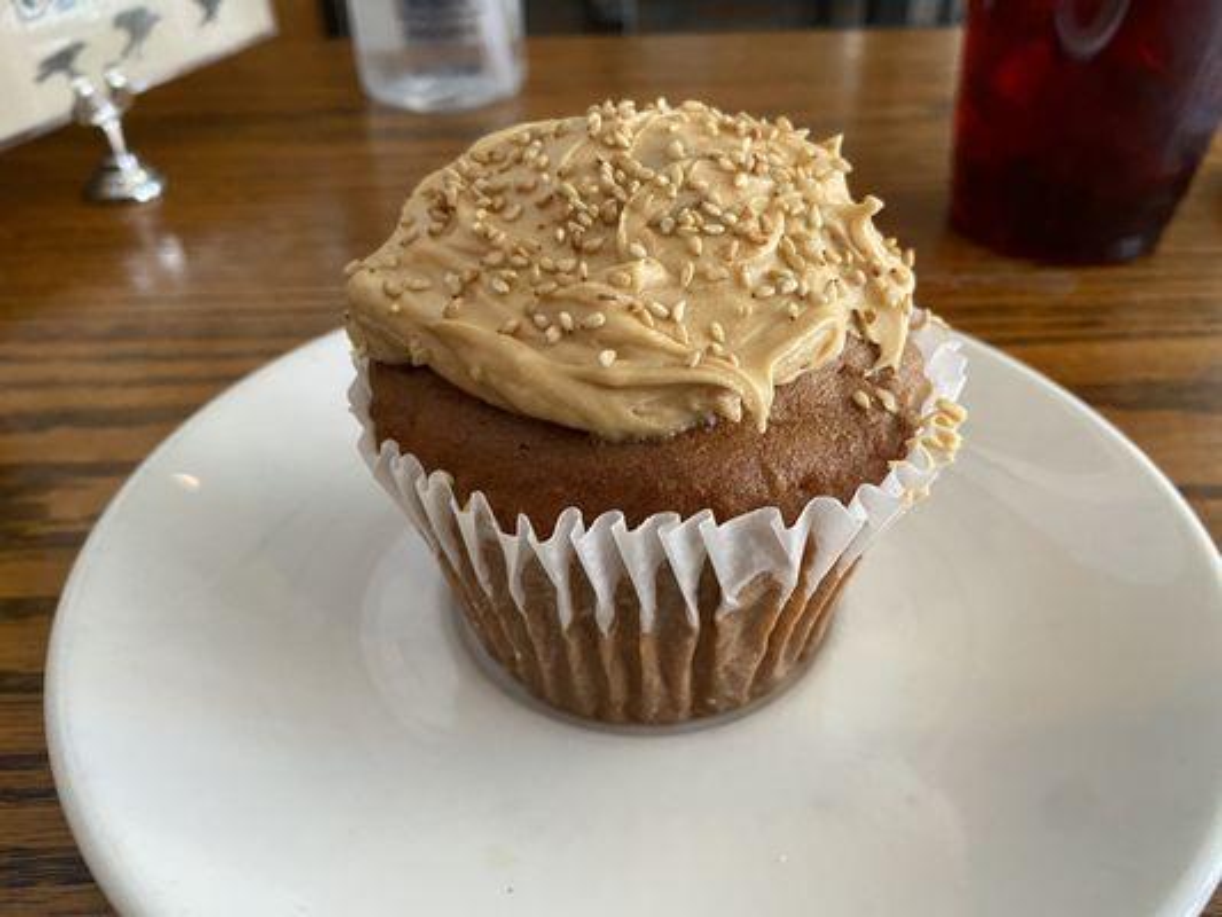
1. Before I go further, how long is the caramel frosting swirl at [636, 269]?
close to 7.3 cm
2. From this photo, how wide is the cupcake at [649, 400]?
The cupcake at [649, 400]: about 8.0 cm.
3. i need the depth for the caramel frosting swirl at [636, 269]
Approximately 23.0 cm.
